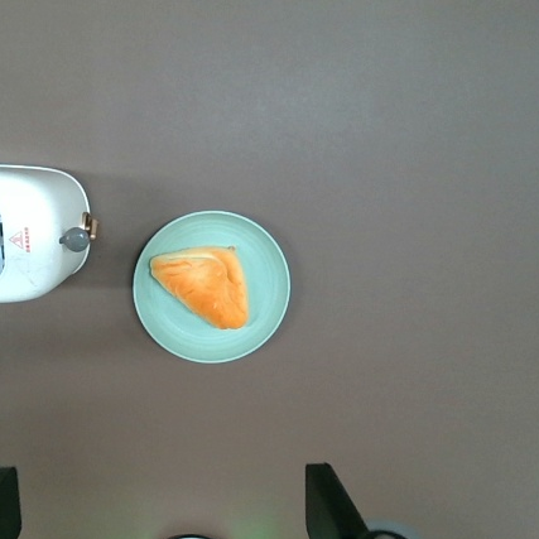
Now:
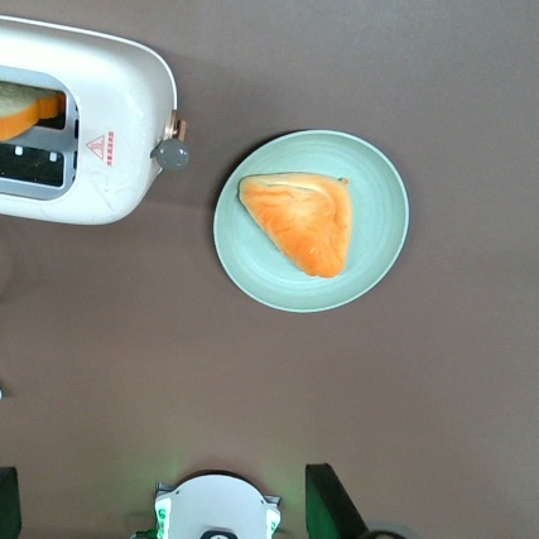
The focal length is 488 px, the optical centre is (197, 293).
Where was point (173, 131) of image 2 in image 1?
[86, 228]
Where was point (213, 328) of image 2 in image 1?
[153, 391]
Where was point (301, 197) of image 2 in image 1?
[197, 264]
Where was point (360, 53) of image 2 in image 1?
[221, 153]
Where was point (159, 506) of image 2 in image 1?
out of view
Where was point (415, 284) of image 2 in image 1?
[314, 324]
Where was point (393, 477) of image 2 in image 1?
hidden
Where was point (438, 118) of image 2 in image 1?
[292, 190]
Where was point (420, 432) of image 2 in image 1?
[359, 462]
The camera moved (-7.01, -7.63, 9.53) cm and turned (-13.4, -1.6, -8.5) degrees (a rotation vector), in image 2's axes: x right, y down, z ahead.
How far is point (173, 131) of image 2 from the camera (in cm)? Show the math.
Same point in image 1: (86, 228)
Lens distortion: small
With the camera's turn undone = (86, 228) rotated by (13.4, 1.6, 8.5) degrees = (114, 91)
Parallax in x = 114 − 173 = -59 px
Pixels from centre = 114 − 197 = -83 px
Depth = (focal length × move right − pixels from centre × move ahead) ÷ parallax = (488 × (-7.01) − (-83) × 9.53) ÷ (-59) = (-3420.88 − (-790.99)) ÷ (-59) = -2629.89 ÷ (-59) = 44.6 cm
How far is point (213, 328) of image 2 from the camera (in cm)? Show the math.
Same point in image 1: (153, 391)
Lens distortion: small
With the camera's turn undone = (153, 391) rotated by (13.4, 1.6, 8.5) degrees = (162, 269)
Parallax in y = 269 − 328 = -59 px
Pixels from centre = 269 − 293 = -24 px
Depth = (focal length × move down − pixels from centre × move ahead) ÷ parallax = (488 × (-7.63) − (-24) × 9.53) ÷ (-59) = (-3723.44 − (-228.72)) ÷ (-59) = -3494.72 ÷ (-59) = 59.2 cm
